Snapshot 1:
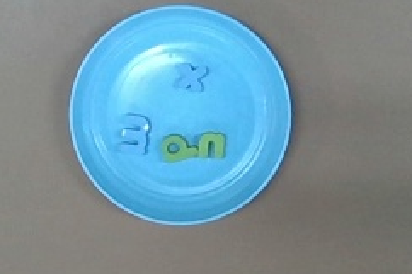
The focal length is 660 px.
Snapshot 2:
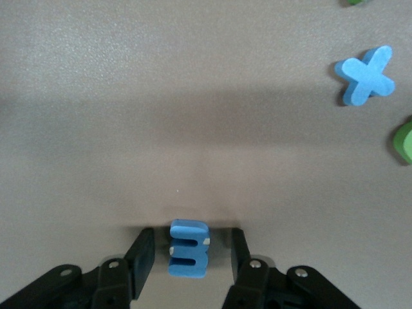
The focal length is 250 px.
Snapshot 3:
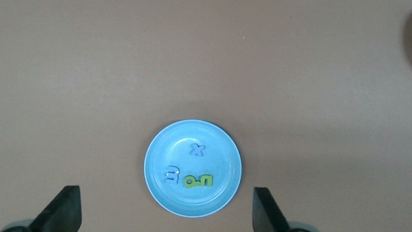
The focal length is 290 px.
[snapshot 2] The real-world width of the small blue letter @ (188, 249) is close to 1 inch.
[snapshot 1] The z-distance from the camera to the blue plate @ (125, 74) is 24 inches.
